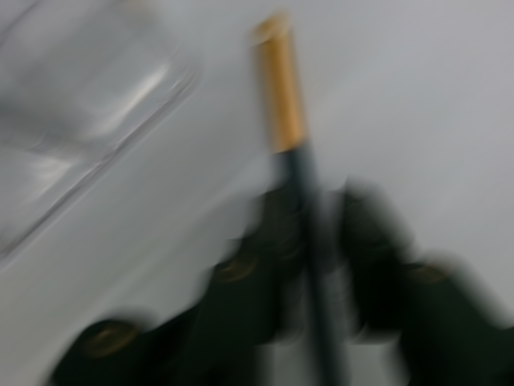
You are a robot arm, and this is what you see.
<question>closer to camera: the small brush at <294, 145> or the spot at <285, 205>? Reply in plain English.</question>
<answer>Pretty sure it's the spot at <285, 205>.</answer>
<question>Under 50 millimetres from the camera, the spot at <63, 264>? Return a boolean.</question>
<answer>False</answer>
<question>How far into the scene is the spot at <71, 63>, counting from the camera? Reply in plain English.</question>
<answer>Estimated at 117 millimetres.</answer>
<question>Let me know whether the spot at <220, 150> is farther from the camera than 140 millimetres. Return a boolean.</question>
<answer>False</answer>
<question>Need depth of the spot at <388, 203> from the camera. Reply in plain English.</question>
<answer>Close to 106 millimetres.</answer>
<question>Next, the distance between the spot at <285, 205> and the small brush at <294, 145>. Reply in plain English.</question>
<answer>29 millimetres or so.</answer>
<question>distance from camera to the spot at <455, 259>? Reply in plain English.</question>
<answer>Somewhere near 103 millimetres.</answer>
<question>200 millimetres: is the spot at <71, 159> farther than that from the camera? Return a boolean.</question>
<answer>False</answer>
